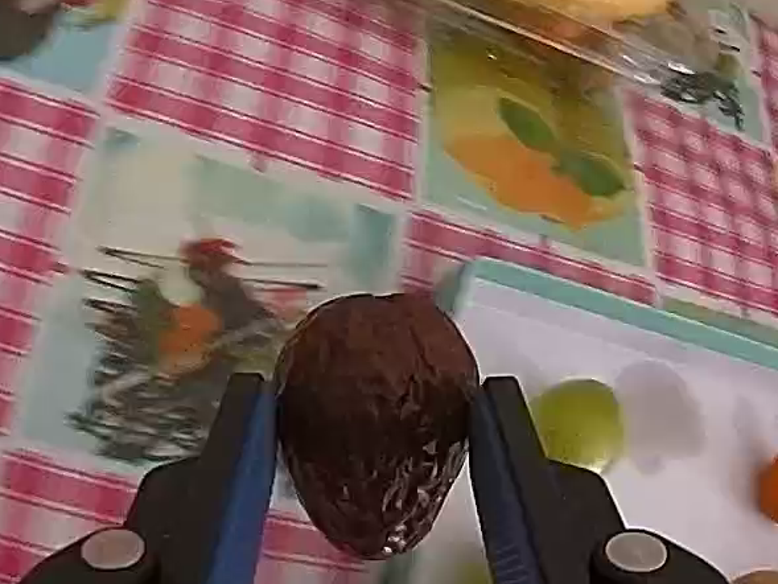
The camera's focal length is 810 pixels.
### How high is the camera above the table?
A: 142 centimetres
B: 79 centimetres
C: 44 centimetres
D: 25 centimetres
D

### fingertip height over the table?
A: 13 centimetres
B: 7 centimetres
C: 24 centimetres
A

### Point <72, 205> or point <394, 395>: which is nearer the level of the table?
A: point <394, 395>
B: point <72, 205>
B

